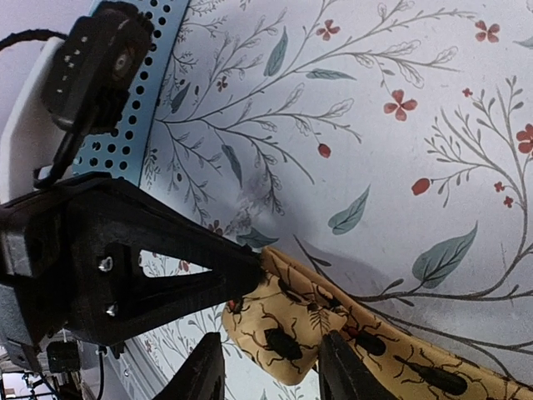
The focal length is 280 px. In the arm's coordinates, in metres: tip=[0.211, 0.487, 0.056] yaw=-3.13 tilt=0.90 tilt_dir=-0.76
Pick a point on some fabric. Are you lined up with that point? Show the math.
Fabric: at (278, 324)
Where the gripper would land if it went straight down: (296, 333)
Gap right in the image ≈ -0.009 m
Gap up in the image ≈ 0.002 m
Image right, in the arm's axes = (cos(yaw), sin(yaw)) = (cos(-3.13), sin(-3.13)) = (-1.000, -0.012)
Image up, in the arm's axes = (-sin(yaw), cos(yaw)) = (0.012, -1.000)
Move = gap right × image right + gap up × image up = -0.009 × (-1.000, -0.012) + 0.002 × (0.012, -1.000) = (0.009, -0.002) m
Goal = tip + move = (0.211, 0.487) + (0.009, -0.002) = (0.220, 0.485) m
Distance to move = √(0.009² + (-0.002)²) = 0.009 m
Lined up (within 0.02 m)? 0.009 < 0.02, so yes
